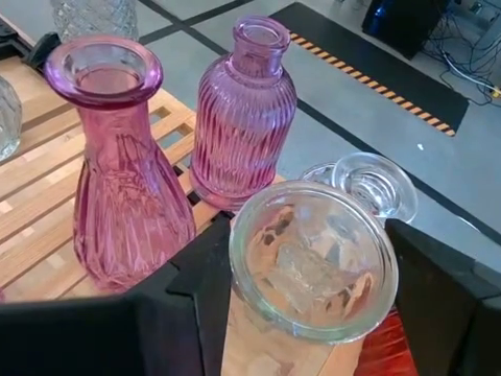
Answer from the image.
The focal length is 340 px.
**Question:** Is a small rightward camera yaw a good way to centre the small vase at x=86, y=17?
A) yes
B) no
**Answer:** B)

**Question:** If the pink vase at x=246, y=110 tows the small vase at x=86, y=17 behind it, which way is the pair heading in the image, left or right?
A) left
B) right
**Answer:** B)

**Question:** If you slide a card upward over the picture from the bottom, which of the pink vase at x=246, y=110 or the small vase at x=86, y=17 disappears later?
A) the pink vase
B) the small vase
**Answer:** B)

